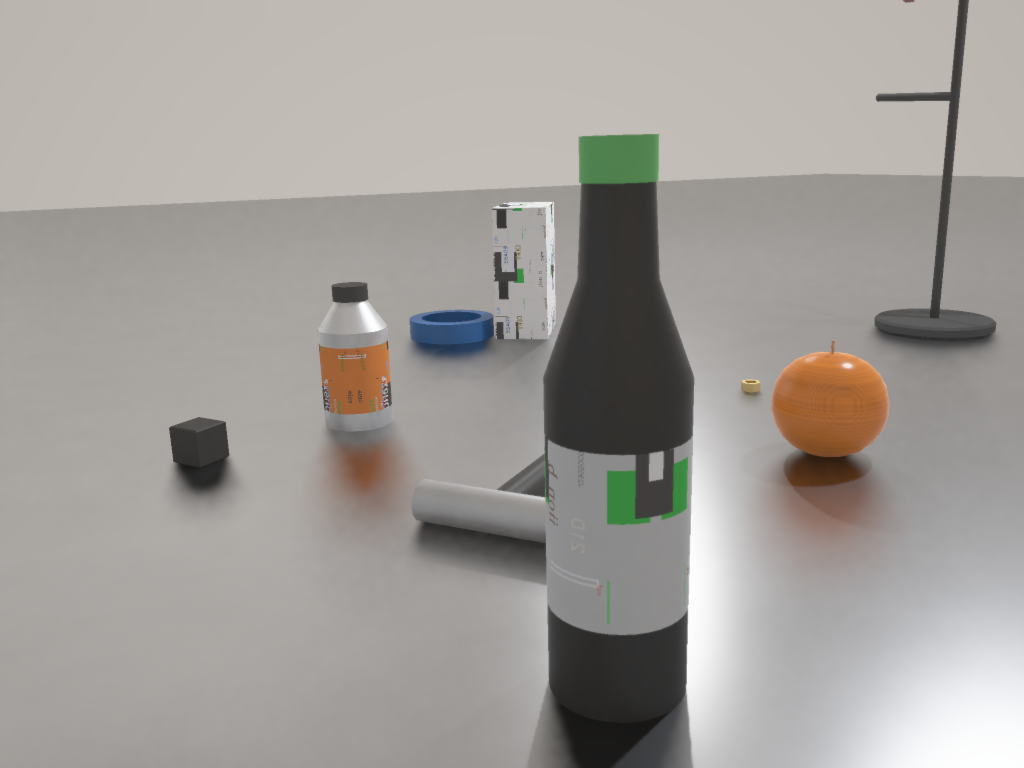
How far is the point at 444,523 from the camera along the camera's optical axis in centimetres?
55.5

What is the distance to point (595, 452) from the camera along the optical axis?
0.339m

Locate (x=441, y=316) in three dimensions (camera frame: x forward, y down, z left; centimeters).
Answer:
(117.3, -8.8, 9.2)

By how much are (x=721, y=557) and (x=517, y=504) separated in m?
0.121

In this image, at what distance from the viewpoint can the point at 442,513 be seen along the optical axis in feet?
1.803

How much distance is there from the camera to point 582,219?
33.9cm

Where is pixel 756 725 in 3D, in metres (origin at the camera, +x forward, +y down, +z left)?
(0.362, 0.138, -0.098)

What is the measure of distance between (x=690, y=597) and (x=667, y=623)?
0.110m

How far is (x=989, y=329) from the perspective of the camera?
1.049 metres

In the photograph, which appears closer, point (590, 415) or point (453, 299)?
point (590, 415)

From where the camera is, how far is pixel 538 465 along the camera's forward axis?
1.939 ft

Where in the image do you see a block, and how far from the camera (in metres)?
(199, 442), 0.676 metres

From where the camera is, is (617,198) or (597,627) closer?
(617,198)

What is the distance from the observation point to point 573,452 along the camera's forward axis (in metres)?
0.344

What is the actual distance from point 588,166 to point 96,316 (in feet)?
4.004

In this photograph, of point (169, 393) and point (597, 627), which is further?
point (169, 393)

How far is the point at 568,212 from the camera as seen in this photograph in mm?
3287

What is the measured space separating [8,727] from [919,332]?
0.986m
